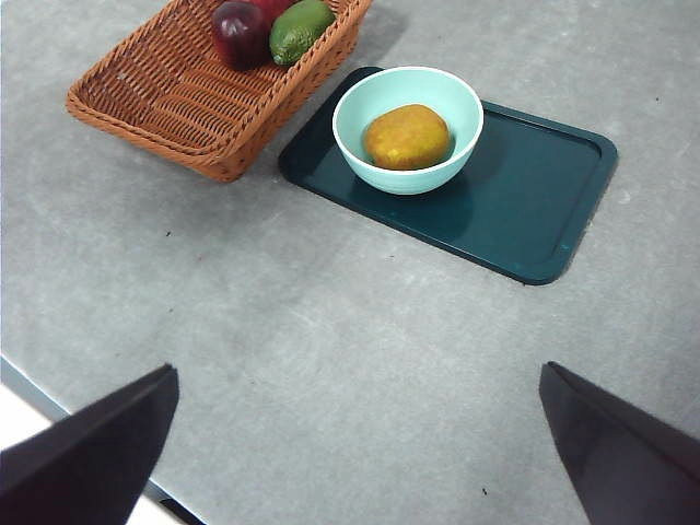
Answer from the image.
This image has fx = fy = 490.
**The gripper should back off from the dark red-purple fruit seen at [241, 31]; which way should it move sideways?**
right

**In the frame, are the gripper jaws left or right of the green fruit seen at [300, 31]?**
right

**in the photo, does the dark red-purple fruit seen at [241, 31] have to go down or up to get to the tray seen at [526, 208]?**
down

**To back the gripper away from the tray seen at [526, 208] along the image's horizontal axis, should it move left or right?**
left

